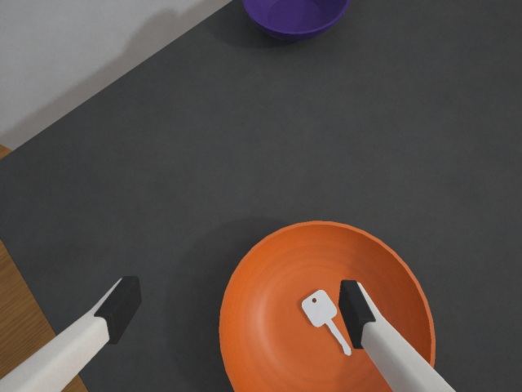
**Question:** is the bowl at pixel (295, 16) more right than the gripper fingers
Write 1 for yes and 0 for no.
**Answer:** 1

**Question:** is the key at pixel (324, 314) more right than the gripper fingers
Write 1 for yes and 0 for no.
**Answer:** 1

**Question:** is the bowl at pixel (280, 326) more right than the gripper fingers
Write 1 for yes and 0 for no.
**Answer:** 1

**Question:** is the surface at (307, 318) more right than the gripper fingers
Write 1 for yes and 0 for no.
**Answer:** 1

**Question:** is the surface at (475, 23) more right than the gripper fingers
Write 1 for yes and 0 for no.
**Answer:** 1

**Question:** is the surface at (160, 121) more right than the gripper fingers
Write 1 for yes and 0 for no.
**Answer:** 0

